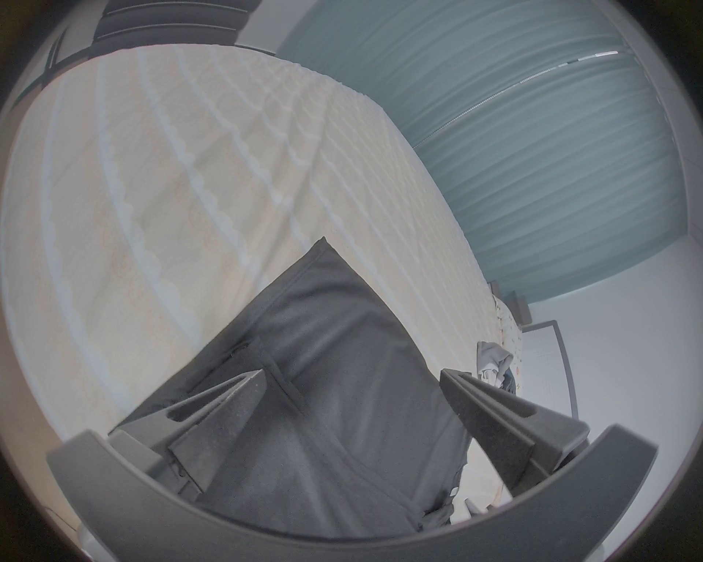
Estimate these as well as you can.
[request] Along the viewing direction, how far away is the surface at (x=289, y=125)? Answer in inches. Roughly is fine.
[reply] about 10 inches
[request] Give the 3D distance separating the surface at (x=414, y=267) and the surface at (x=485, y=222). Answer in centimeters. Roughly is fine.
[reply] about 131 centimeters
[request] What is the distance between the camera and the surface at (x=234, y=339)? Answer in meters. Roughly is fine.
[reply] about 0.13 meters
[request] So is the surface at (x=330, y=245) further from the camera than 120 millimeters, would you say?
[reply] yes
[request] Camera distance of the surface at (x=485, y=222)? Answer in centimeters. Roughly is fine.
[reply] about 124 centimeters
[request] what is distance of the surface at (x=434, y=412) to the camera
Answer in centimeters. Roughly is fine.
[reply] about 28 centimeters
